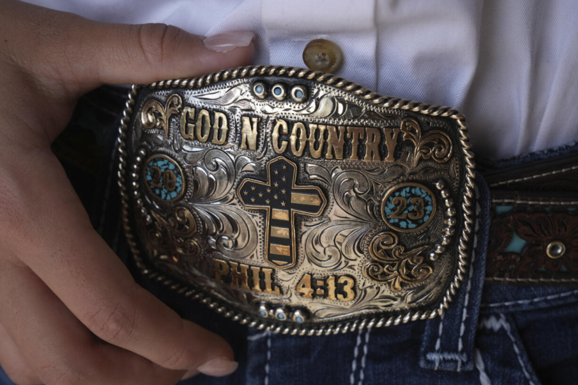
1. Depth reading at the cross emblem at (281, 208) (metres)? Digits only.
0.179
2. How far into the scene is the belt loop at (465, 305), counting from the camera (metres)? Digits only.
0.187
3. how far away is the large silver belt buckle at (298, 199) from the camera in this shot
I need it in metres. Digits only.
0.176
4. i need the depth for point (490, 90)
I need it in metres. Digits only.
0.179
5. Roughly how far is the cross emblem at (281, 208) from point (536, 229) in the actual scene (metres)? Digits only.
0.077
6. Say the depth of point (385, 258). I need it in metres. Digits only.
0.181
